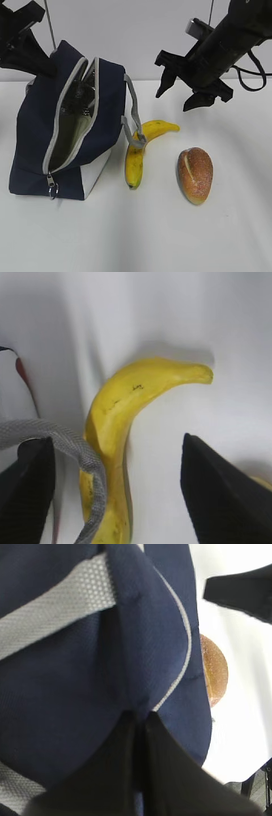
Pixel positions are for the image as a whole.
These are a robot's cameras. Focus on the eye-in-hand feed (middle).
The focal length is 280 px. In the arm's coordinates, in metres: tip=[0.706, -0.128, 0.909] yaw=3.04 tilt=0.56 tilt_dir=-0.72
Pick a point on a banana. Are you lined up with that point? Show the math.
Banana: pixel (127, 405)
Spot straight below the gripper: (180, 413)
Gap right in the picture ≈ -0.033 m
Gap up in the picture ≈ 0.009 m
Picture right, in the arm's axes = (cos(yaw), sin(yaw)) = (cos(3.04), sin(3.04)) = (-0.995, 0.101)
Picture up, in the arm's axes = (-sin(yaw), cos(yaw)) = (-0.101, -0.995)
Move = gap right × picture right + gap up × picture up = -0.033 × (-0.995, 0.101) + 0.009 × (-0.101, -0.995) = (0.032, -0.012) m
New position = tip + move = (0.706, -0.128) + (0.032, -0.012) = (0.738, -0.140) m
Distance to move = √(0.032² + (-0.012)²) = 0.034 m
Lined up (within 0.02 m)? 0.034 ≥ 0.02, so no
